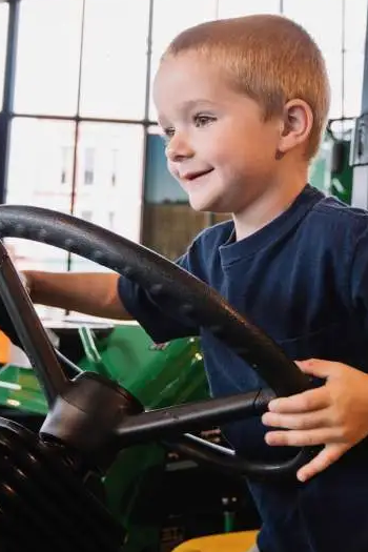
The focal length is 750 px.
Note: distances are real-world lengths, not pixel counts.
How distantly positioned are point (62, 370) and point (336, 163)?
1434 mm

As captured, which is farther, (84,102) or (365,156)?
(84,102)

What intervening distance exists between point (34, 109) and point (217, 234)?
19.4 ft

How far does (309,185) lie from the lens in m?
0.98

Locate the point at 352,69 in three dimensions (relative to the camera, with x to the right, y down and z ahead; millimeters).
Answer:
(1610, -1966, 7111)

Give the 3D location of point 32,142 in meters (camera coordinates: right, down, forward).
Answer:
(-1.38, -1.21, 6.74)

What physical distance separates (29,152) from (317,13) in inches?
125

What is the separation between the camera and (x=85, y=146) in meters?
6.72

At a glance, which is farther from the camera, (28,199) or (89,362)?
(28,199)

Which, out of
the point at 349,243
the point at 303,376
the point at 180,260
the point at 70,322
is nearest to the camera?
the point at 303,376

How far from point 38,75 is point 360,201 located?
576 cm

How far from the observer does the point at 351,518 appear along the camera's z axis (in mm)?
891

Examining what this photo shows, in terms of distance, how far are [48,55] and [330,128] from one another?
5037mm

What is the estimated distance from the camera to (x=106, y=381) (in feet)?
2.49

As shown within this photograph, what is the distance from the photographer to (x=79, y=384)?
76cm

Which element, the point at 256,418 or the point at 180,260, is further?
the point at 180,260

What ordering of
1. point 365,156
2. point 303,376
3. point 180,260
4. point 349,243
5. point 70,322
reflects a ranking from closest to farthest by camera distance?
1. point 303,376
2. point 349,243
3. point 180,260
4. point 365,156
5. point 70,322

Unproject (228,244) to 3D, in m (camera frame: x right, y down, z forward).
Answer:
(0.06, -0.04, 1.00)

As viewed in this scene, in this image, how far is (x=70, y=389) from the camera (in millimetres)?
753

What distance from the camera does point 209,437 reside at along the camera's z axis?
5.61ft

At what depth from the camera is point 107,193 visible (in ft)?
22.3

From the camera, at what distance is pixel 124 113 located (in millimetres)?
6774

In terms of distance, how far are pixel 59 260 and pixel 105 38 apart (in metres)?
2.12
